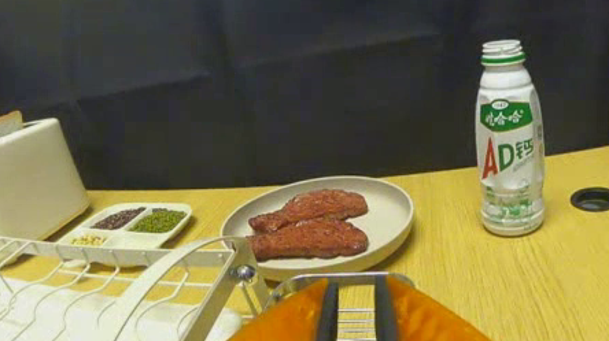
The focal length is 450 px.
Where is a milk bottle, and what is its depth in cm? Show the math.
Position in the image: (508, 144)
Endpoints: (474, 140), (543, 136)
Apparent size = √((543 − 474)² + (140 − 136)²) = 69 px
Physical size ≈ 5.6 cm
Distance = focal length × physical size / apparent size = 450 × 5.6 / 69 = 36.5 cm
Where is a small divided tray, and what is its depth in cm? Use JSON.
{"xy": [133, 228], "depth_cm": 46.2}
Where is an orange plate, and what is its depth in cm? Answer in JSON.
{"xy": [394, 241], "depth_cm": 35.8}
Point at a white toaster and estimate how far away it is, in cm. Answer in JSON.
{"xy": [7, 181], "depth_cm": 41.1}
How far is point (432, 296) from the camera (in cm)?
29.7
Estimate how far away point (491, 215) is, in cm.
36.8
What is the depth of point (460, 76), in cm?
56.3
